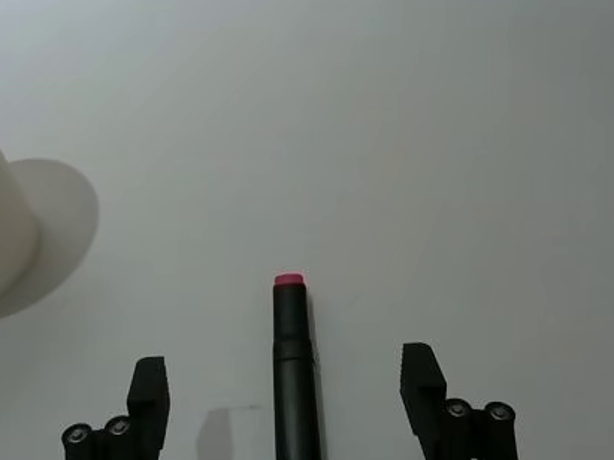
the surface at (307, 412) or the surface at (353, 217) farther away: the surface at (353, 217)
the surface at (363, 294) depth value: 277 millimetres
farther from viewpoint the surface at (315, 402) vs the surface at (380, 154): the surface at (380, 154)
the surface at (363, 294) ↔ the surface at (353, 217) distance: 42 millimetres
sensor-to-surface at (33, 235) distance: 294 millimetres
